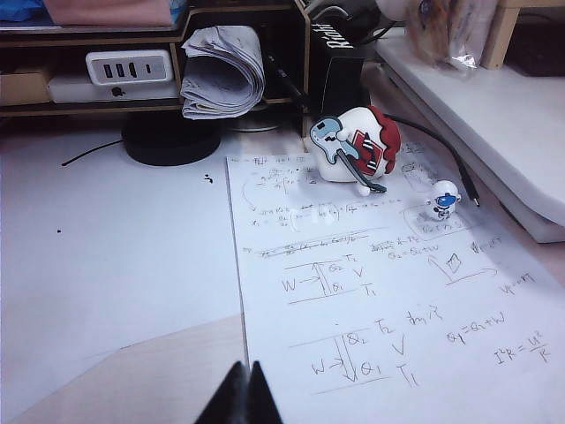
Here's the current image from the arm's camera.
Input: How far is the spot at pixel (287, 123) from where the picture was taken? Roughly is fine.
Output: 48 centimetres
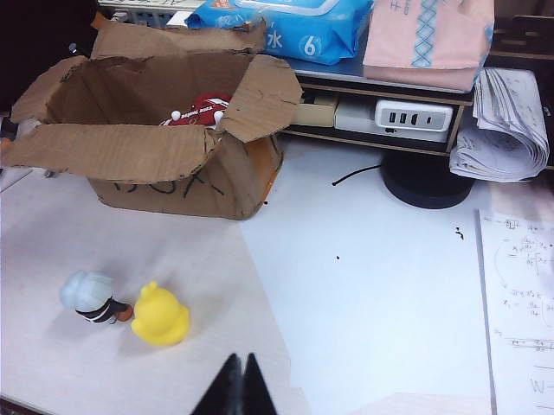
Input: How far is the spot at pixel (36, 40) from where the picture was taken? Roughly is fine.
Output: 53 centimetres
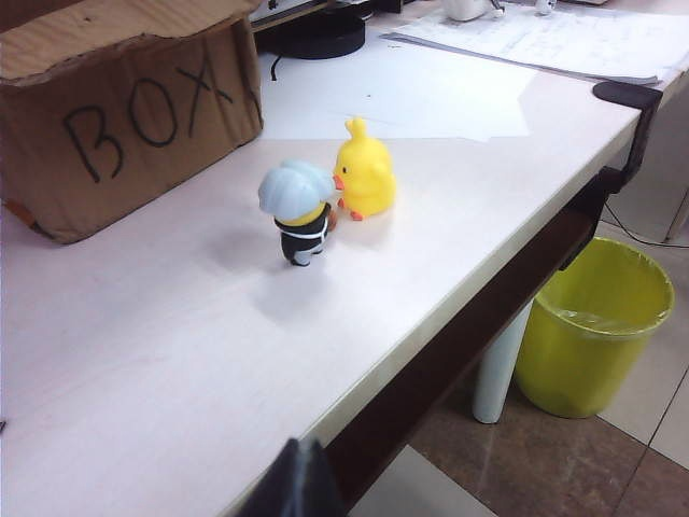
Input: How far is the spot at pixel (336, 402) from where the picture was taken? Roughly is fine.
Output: 22 centimetres
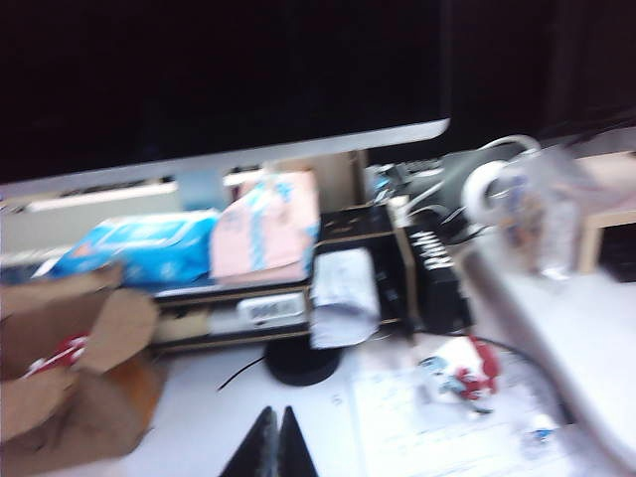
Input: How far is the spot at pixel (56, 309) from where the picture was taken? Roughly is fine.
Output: 50 centimetres
